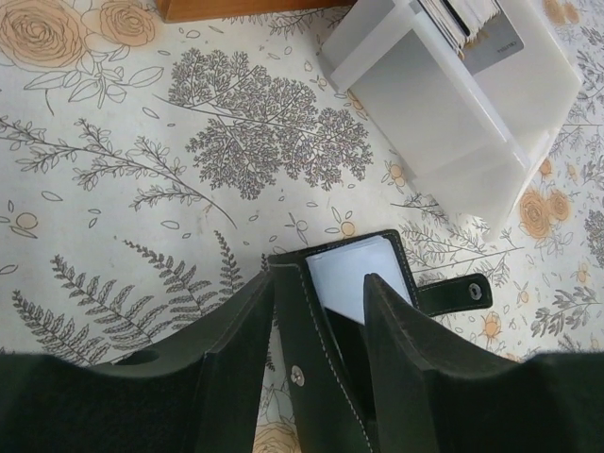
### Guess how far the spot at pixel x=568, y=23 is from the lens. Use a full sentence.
Relative to the camera, the spot at pixel x=568, y=23 sits at a depth of 449 mm.

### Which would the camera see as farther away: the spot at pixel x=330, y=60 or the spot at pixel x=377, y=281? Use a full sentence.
Measured from the camera, the farther of the spot at pixel x=330, y=60 and the spot at pixel x=377, y=281 is the spot at pixel x=330, y=60.

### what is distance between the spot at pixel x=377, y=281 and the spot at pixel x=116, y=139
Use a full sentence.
distance from the spot at pixel x=377, y=281 to the spot at pixel x=116, y=139 is roughly 148 mm

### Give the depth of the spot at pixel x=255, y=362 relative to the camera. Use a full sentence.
The photo places the spot at pixel x=255, y=362 at a depth of 112 mm.

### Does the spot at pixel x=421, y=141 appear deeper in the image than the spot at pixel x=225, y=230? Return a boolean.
true

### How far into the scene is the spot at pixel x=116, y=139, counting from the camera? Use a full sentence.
Relative to the camera, the spot at pixel x=116, y=139 sits at a depth of 202 mm.

